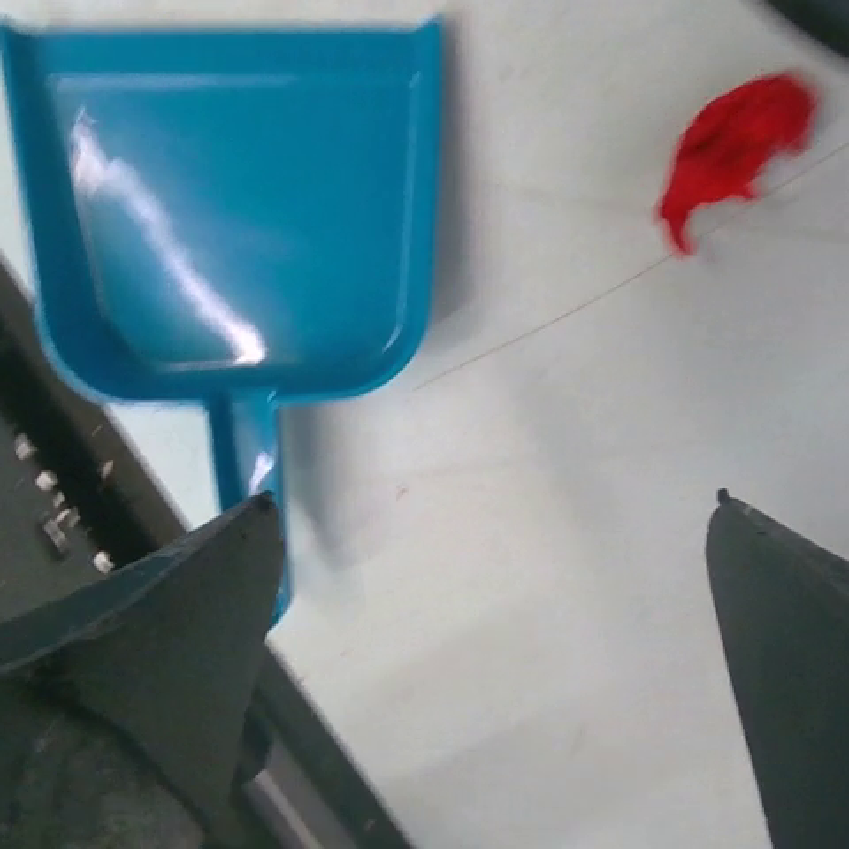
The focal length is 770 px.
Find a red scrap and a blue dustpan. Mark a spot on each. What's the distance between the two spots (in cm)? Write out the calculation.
Red scrap: pixel (752, 124), depth ≈ 22.6 cm
Blue dustpan: pixel (227, 149), depth ≈ 23.6 cm
Difference across the image ≈ 16.0 cm
Depth difference = 23.6 - 22.6 = 1.0 cm
Distance = √(difference across the image² + depth difference²) = √(16.0² + 1.0²) = 16.0 cm
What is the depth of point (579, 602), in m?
0.277
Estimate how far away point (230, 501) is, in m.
0.236
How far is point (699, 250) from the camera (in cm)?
25.1
